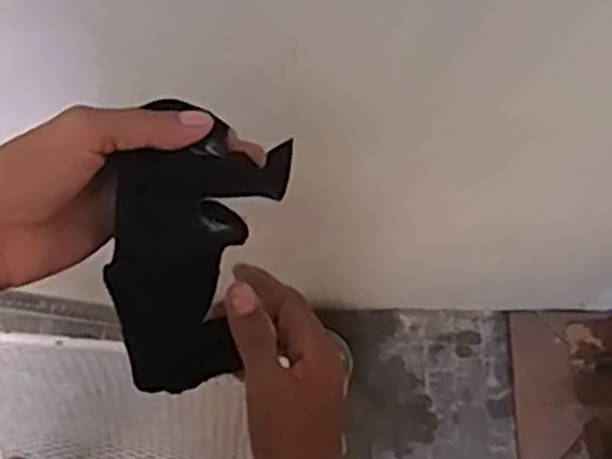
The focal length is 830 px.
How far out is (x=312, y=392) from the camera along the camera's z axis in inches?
17.71

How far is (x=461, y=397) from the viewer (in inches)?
64.77

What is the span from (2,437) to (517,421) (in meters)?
0.957

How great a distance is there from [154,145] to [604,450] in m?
1.458

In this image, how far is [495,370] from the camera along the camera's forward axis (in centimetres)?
166.4

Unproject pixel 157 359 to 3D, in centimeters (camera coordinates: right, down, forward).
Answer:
(-8.7, 7.7, 49.2)

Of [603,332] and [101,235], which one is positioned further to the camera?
[603,332]

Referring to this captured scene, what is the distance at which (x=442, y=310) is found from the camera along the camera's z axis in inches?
67.14

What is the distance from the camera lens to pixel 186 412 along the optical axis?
127.1 centimetres

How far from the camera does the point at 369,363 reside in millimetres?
1643

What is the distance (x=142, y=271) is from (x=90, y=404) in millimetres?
849

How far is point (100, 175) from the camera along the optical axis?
16.53 inches

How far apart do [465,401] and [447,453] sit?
0.357 feet

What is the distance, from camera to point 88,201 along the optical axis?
424 mm

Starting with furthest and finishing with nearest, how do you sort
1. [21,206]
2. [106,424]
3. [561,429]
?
1. [561,429]
2. [106,424]
3. [21,206]

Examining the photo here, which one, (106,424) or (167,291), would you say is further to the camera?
(106,424)

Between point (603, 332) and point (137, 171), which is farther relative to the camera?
point (603, 332)

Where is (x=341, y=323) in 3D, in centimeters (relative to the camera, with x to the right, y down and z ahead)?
(7.0, 18.3, 162.2)

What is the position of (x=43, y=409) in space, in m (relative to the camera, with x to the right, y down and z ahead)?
(-0.384, 0.264, 1.231)

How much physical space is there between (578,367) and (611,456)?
0.179 meters

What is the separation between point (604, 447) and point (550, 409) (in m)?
0.124

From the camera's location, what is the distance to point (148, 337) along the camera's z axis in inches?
19.07

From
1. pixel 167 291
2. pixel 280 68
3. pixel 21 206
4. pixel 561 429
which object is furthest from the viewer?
pixel 561 429
